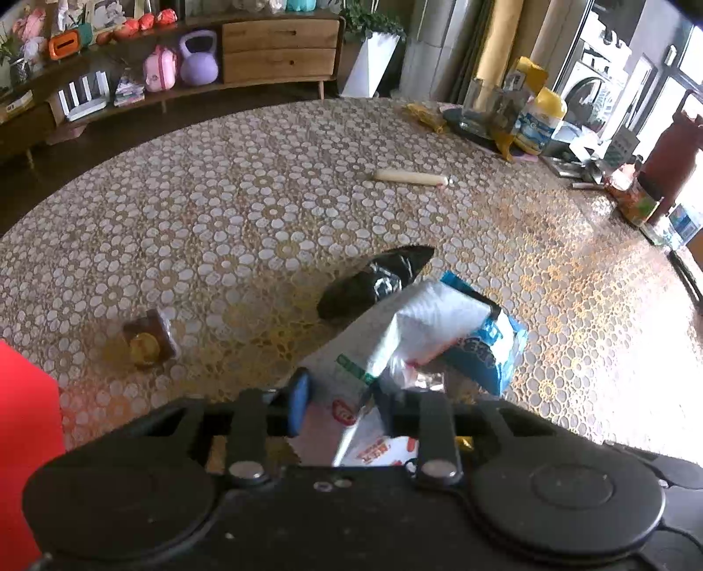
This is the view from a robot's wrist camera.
Identify whichever of the surface at (x=553, y=152) and the white packet near (x=351, y=352) lies farther from the camera. Answer: The surface at (x=553, y=152).
Need depth of the surface at (x=400, y=143) from the camera. Measure in meters. Answer: 0.371 m.
Which has more distance from the camera: the surface at (x=482, y=70) or the surface at (x=70, y=268)? Answer: The surface at (x=482, y=70).
